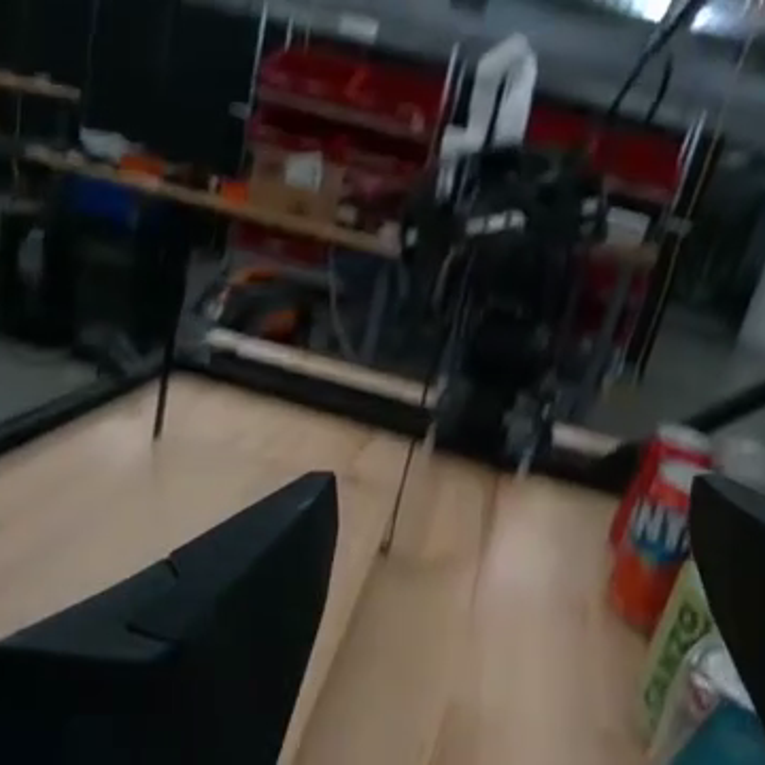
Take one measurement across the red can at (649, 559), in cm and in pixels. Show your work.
Physical span ~ 13.1 cm
Edge pixels: (627, 620), (686, 462)
Apparent span = sqrt((686 - 627)**2 + (620 - 462)**2) = 169 px
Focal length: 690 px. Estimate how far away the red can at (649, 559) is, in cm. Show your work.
Distance from the camera = focal length * physical span / apparent span = 690 * 13.1 / 169 = 53.5 cm
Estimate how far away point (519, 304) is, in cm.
68.7
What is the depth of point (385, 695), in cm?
40.8
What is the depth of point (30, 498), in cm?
50.0
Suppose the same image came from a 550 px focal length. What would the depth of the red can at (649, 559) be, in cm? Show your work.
Distance from the camera = focal length * physical span / apparent span = 550 * 13.1 / 169 = 42.6 cm
